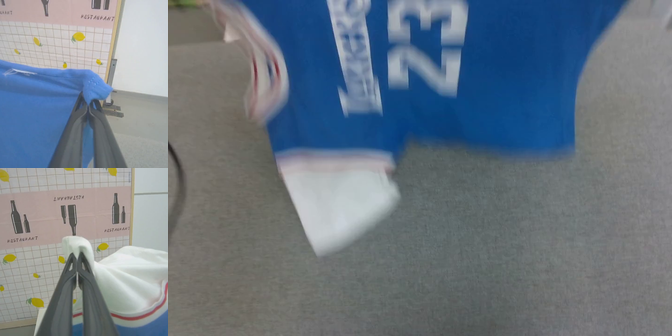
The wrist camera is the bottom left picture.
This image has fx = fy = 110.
(1) How far off is the surface at (21, 317) from whoever took this picture (m)? A rough figure will do.
Solution: The camera sees the surface at (21, 317) at a depth of 0.74 m.
(2) Give the depth of the surface at (165, 210) relative to the camera. (in m) A rough figure will do.
Solution: Along the camera's viewing axis, the surface at (165, 210) is 0.92 m out.
(3) Quick one: depth of the surface at (52, 277) (m)? A rough figure will do.
Solution: The surface at (52, 277) is at a depth of 0.70 m.
(4) Depth of the surface at (160, 244) from the viewer (m)? A rough figure will do.
Solution: The distance between the lens and the surface at (160, 244) is 1.00 m.
(5) Quick check: how far is the surface at (20, 187) from the surface at (52, 277) (m)? A rough figure will do.
Solution: The segment joining the surface at (20, 187) and the surface at (52, 277) has a length of 0.52 m.
(6) Where along the depth axis is the surface at (29, 290), counting from the camera (m)? A rough figure will do.
Solution: The surface at (29, 290) appears at a camera distance of 0.69 m.
(7) What distance is the surface at (57, 219) from the camera at (m)? A rough figure will do.
Solution: The surface at (57, 219) sits 0.61 m from the camera.
